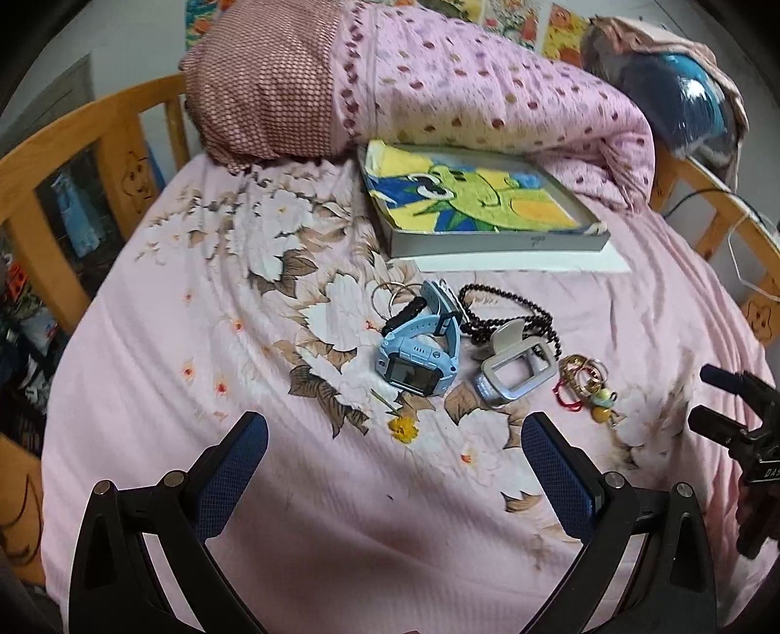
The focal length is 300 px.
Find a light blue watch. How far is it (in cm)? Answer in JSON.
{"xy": [419, 358], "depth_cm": 19.3}
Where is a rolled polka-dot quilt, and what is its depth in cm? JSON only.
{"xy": [488, 97], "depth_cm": 33.8}
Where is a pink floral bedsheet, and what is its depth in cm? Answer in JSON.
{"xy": [244, 342], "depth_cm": 21.1}
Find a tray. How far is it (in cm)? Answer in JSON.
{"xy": [488, 241], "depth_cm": 31.1}
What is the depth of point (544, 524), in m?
0.150
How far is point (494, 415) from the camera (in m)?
0.202
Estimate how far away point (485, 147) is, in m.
0.436
